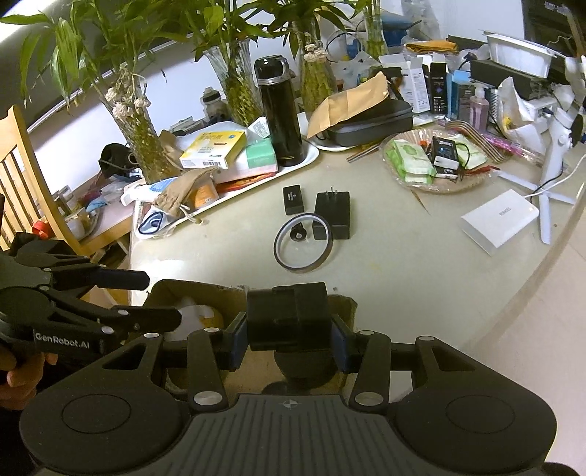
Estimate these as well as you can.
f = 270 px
In this image, the depth of the spot at pixel <399, 30> is roughly 87.6 cm.
The straight-line distance between the spot at pixel <177, 319> and the spot at pixel <399, 30> is 140.9 cm.
Of the spot at pixel <468, 170> and the spot at pixel <342, 423>, the camera is farther from the spot at pixel <468, 170>.
